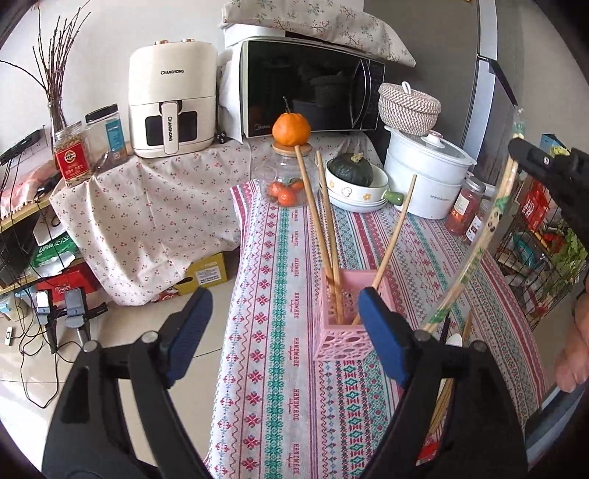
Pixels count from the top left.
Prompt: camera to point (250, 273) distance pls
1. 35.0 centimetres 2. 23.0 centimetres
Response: 1.

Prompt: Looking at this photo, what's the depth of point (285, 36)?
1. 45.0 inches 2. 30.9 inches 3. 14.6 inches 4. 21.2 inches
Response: 3.

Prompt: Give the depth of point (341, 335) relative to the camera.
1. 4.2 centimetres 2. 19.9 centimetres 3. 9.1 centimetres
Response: 2.

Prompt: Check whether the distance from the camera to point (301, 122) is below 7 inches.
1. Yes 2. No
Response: 2.

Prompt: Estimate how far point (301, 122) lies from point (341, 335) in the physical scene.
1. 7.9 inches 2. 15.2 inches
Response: 2.

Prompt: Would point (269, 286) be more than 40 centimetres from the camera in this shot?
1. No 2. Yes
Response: 1.

